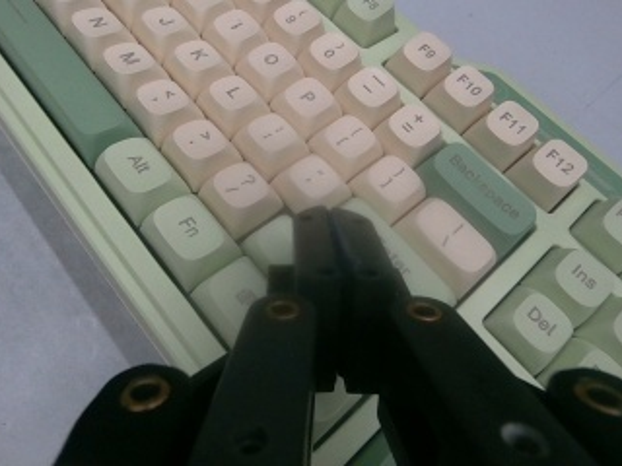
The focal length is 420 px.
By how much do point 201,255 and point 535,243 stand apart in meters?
0.098

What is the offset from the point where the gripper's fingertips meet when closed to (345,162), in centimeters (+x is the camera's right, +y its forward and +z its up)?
(0.6, 1.4, 2.8)

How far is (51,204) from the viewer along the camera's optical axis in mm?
130

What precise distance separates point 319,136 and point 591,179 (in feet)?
0.305

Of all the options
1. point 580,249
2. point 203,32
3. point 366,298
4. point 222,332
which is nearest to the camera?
point 366,298

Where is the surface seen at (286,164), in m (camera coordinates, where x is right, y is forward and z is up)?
(-0.007, 0.123, 0.020)

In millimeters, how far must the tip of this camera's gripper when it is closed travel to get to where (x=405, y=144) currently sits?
45

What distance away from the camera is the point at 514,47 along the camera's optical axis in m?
0.230

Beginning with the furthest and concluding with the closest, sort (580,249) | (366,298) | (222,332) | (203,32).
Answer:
(203,32) → (580,249) → (222,332) → (366,298)

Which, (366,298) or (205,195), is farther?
(205,195)

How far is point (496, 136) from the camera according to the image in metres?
0.136

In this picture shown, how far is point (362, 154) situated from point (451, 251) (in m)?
0.038

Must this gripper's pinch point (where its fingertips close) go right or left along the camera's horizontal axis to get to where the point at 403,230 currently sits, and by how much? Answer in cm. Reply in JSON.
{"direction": "right", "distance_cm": 2.2}

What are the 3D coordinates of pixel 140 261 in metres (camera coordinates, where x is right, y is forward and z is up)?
(-0.044, 0.107, -0.007)

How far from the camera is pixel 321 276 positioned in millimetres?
76

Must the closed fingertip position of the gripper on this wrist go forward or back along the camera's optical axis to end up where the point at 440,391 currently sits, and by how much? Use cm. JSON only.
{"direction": "back", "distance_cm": 5.7}

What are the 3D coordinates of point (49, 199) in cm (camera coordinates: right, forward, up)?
(-8.4, 13.1, 1.1)

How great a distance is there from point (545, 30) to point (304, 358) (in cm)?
26.5

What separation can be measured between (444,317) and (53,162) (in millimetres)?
110

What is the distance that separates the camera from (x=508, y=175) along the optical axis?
13.9 cm

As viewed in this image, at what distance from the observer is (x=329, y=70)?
0.454 ft

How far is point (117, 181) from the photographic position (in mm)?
109

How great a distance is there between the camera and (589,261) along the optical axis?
0.121 m

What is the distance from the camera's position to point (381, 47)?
15.6 centimetres

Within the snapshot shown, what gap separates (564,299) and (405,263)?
0.147ft

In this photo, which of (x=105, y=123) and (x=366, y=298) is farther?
(x=105, y=123)

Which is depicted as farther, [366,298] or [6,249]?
[6,249]
